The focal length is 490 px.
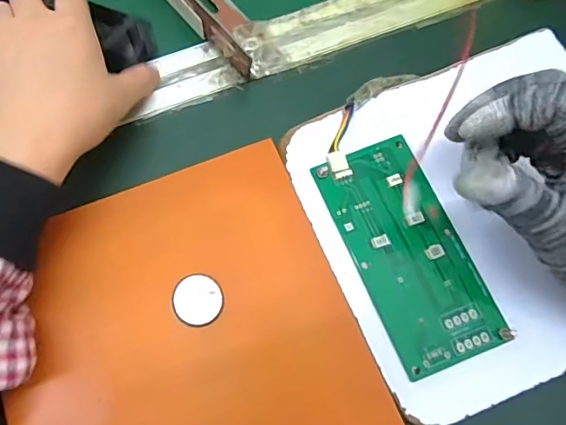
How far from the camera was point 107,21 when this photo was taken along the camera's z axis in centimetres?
34.6

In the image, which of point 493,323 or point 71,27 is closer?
point 71,27

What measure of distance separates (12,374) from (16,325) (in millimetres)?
23

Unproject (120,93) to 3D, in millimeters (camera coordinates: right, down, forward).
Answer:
(-102, -75, 293)

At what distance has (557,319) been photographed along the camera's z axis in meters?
0.309

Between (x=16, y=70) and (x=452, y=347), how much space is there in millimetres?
288

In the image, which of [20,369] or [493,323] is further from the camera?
[493,323]

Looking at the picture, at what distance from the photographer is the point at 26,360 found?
234 millimetres

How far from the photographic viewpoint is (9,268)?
0.220m

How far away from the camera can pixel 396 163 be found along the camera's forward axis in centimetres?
32.7

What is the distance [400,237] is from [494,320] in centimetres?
6.9

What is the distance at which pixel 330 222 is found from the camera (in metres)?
0.314

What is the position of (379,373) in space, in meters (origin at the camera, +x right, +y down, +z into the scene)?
(0.051, 0.089, 0.294)

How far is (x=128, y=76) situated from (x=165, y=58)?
5.1cm

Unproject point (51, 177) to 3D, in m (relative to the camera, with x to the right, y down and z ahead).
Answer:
(-0.122, -0.018, 0.243)

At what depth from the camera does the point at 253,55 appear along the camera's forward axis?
1.156ft

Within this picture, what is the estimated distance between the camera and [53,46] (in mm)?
258

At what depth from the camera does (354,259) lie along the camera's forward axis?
310 mm

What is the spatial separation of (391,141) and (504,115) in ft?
0.274

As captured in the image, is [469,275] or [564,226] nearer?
[564,226]

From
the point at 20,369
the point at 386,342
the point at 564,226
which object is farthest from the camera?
the point at 386,342

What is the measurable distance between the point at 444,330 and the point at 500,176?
0.104 m

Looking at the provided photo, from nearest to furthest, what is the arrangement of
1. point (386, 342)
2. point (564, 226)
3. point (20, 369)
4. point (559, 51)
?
point (20, 369) < point (564, 226) < point (386, 342) < point (559, 51)
